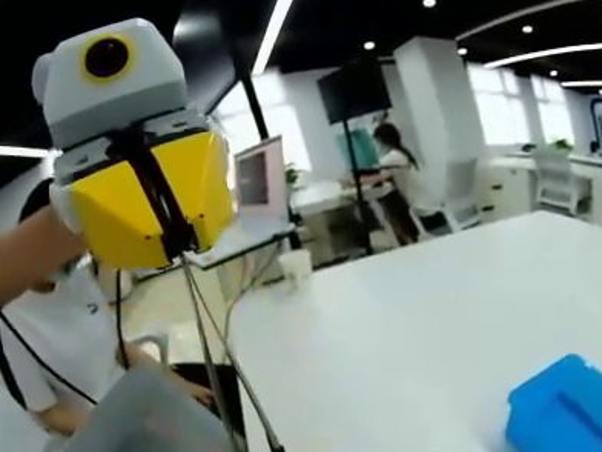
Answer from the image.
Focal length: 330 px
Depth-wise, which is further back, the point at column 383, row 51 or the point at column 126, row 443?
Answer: the point at column 383, row 51
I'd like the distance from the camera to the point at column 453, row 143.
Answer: 395.3 centimetres
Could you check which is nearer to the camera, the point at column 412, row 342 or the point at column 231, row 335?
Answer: the point at column 412, row 342
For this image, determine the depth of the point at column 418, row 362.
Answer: 38.9 centimetres
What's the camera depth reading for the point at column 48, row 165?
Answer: 388.9 centimetres
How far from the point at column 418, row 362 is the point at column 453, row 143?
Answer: 425.1 centimetres
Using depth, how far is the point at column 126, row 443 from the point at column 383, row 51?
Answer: 532.9 centimetres
